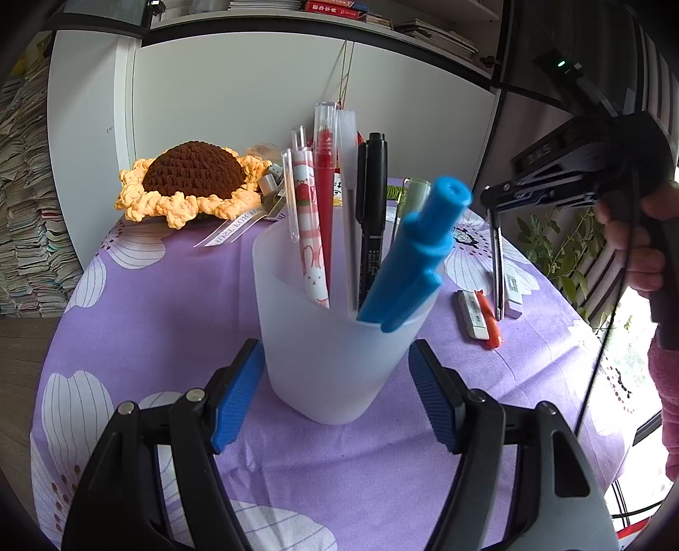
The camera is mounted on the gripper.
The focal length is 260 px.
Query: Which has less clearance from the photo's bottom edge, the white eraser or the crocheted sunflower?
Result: The white eraser
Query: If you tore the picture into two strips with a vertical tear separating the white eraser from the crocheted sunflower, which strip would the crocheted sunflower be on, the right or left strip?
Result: Left
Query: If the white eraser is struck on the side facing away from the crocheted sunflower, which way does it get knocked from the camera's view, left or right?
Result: Left
